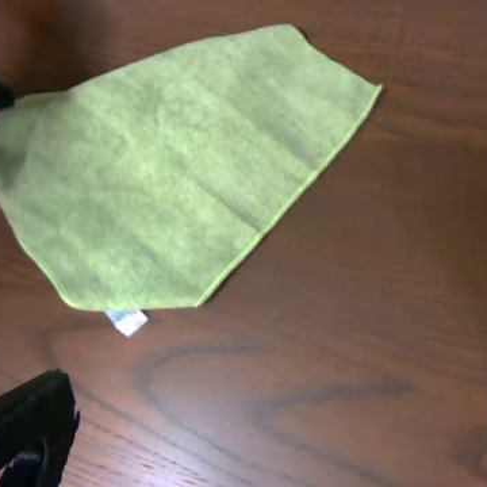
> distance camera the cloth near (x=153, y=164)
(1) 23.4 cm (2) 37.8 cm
2
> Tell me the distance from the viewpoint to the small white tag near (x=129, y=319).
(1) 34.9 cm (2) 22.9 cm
1
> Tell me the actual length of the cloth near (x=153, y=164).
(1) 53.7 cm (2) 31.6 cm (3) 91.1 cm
2
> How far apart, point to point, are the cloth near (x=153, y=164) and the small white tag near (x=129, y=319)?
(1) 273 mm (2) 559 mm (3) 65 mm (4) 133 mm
4
